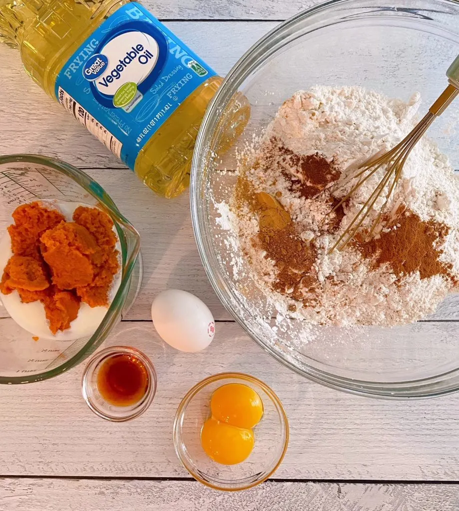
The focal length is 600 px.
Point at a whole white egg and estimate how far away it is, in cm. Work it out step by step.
Location: (183, 320)
Opposite edges: (157, 296), (208, 345)
Size in the image = sqrt((208 - 157)^2 + (345 - 296)^2) = 71 px
Physical size ≈ 5.3 cm
Distance = focal length * physical size / size in the image = 600 * 5.3 / 71 = 44.8 cm
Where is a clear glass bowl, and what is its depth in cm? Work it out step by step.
Location: (262, 431)
Opposite edges: (175, 417), (284, 454)
Size in the image = sqrt((284 - 175)^2 + (454 - 417)^2) = 115 px
Physical size ≈ 9.2 cm
Distance = focal length * physical size / size in the image = 600 * 9.2 / 115 = 48.0 cm
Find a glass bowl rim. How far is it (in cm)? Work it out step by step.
Location: (203, 386)
Opposite edges: (174, 418), (289, 430)
Size in the image = sqrt((289 - 174)^2 + (430 - 418)^2) = 116 px
Physical size ≈ 9.1 cm
Distance = focal length * physical size / size in the image = 600 * 9.1 / 116 = 47.1 cm
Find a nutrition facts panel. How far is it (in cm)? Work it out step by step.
Location: (90, 123)
Opposite edges: (59, 92), (121, 152)
Size in the image = sqrt((121 - 59)^2 + (152 - 92)^2) = 86 px
Physical size ≈ 6.4 cm
Distance = focal length * physical size / size in the image = 600 * 6.4 / 86 = 44.7 cm
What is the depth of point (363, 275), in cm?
43.9
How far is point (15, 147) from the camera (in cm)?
48.5
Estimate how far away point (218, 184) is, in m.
0.460
